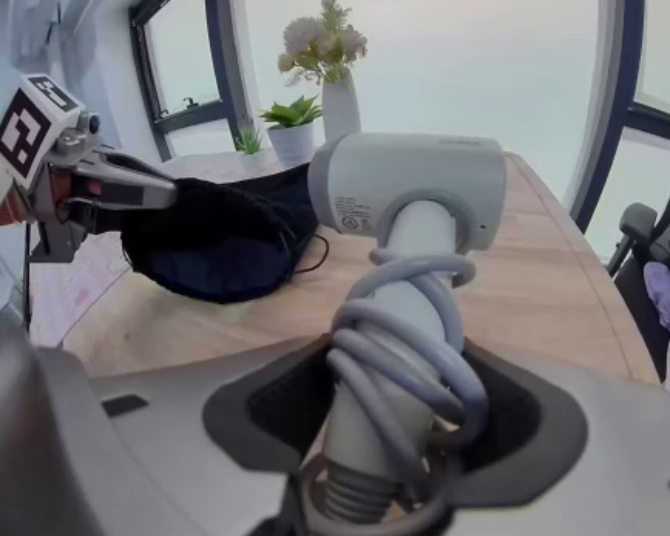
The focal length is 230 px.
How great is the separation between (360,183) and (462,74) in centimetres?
91.1

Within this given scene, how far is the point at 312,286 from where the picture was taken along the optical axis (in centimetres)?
24.7

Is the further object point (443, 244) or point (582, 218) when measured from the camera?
point (582, 218)

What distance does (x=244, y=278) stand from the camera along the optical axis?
0.254 meters

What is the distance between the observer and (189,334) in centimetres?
23.2

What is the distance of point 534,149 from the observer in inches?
24.47

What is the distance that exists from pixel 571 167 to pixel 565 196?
145mm

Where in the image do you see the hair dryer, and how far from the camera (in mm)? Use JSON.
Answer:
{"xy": [412, 189], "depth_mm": 102}

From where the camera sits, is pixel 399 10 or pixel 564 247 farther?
pixel 399 10

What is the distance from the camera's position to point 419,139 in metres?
0.101

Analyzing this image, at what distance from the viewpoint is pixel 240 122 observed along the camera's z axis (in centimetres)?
106.1

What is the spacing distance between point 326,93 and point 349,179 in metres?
0.373

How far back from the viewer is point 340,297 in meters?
0.229

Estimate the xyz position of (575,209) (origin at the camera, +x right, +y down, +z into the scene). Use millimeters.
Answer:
(1031, -215, 651)

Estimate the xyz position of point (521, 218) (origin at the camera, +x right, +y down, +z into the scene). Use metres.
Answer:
(0.253, -0.061, 0.249)

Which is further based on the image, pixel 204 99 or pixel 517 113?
pixel 204 99

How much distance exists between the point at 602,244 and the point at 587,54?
0.911m

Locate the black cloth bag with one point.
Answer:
[221,238]

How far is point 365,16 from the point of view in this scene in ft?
1.878
